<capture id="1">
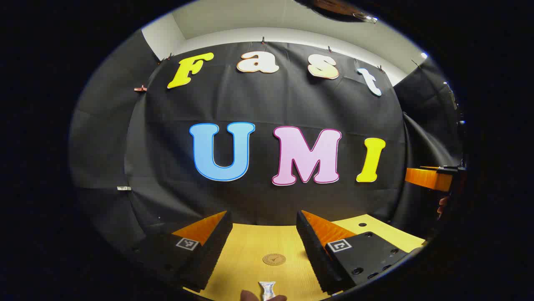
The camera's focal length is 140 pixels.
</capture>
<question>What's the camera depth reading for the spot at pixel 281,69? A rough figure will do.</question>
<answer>Roughly 24 inches from the viewpoint.</answer>
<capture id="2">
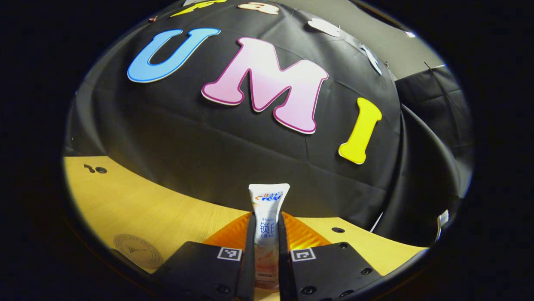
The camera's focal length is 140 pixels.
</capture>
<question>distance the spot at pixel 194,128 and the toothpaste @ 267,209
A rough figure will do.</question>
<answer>approx 12 inches</answer>
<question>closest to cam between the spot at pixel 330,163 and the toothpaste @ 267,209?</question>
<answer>Should be the toothpaste @ 267,209.</answer>
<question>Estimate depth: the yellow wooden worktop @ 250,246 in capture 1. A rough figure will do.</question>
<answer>It's about 18 inches away.</answer>
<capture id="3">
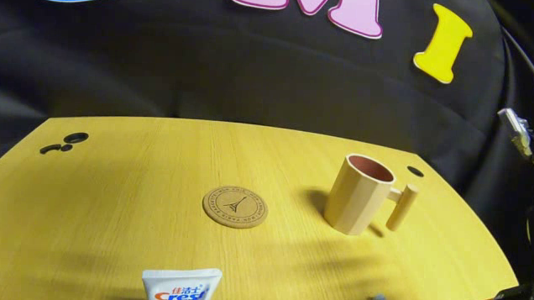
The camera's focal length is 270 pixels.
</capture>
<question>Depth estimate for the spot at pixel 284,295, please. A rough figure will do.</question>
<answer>I'd say 10 inches.</answer>
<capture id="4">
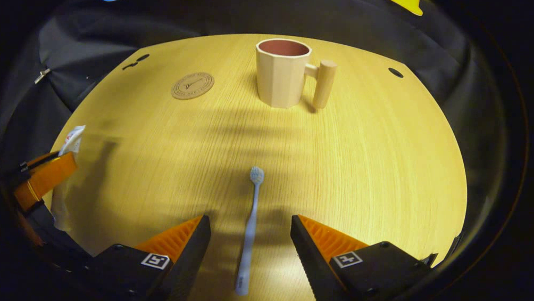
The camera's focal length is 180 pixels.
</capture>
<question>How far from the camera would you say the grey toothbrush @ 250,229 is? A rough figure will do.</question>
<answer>I'd estimate 6 inches.</answer>
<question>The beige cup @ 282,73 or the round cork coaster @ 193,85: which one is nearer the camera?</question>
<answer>the beige cup</answer>
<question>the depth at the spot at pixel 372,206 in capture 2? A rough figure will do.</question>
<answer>22 inches from the camera.</answer>
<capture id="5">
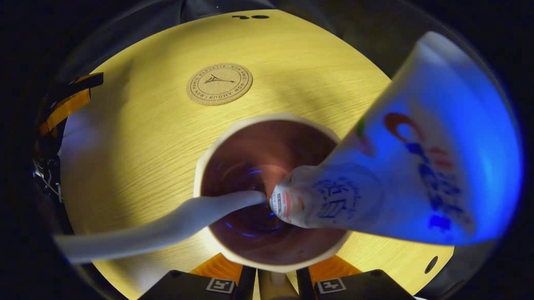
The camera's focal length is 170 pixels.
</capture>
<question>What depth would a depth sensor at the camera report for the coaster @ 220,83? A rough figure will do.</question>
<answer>The coaster @ 220,83 sits about 8 inches away.</answer>
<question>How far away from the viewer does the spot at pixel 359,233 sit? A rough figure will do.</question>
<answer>The spot at pixel 359,233 sits about 6 inches away.</answer>
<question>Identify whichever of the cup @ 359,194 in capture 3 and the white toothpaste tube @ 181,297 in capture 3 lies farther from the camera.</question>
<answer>It would be the cup.</answer>
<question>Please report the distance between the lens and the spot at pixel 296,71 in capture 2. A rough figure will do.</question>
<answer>Estimated at 15 inches.</answer>
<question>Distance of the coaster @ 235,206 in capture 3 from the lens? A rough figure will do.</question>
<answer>About 14 inches from the camera.</answer>
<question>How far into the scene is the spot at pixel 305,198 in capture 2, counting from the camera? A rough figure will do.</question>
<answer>That's 17 inches.</answer>
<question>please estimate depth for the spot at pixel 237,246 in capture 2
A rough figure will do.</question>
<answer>The camera is 3 inches from the spot at pixel 237,246 in capture 2.</answer>
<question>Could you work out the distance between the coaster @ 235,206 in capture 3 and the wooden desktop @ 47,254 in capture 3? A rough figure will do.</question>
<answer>Best guess: 10 inches.</answer>
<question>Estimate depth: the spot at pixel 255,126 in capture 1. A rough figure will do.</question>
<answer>Approximately 24 inches.</answer>
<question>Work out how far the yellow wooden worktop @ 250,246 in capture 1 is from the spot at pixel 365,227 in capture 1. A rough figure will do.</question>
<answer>It comes to 27 inches.</answer>
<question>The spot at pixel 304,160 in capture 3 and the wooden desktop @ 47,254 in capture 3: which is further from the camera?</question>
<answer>It would be the spot at pixel 304,160 in capture 3.</answer>
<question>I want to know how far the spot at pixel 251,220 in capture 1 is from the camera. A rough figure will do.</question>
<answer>26 inches from the camera.</answer>
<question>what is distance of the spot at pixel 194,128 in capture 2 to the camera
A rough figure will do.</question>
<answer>Somewhere near 13 inches.</answer>
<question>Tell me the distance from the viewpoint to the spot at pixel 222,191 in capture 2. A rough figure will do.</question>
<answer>The camera is 15 inches from the spot at pixel 222,191 in capture 2.</answer>
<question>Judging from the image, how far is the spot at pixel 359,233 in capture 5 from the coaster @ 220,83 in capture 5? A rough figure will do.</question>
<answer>11 inches</answer>
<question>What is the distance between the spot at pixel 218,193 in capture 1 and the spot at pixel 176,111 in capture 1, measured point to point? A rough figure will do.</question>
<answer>Looks like 22 inches.</answer>
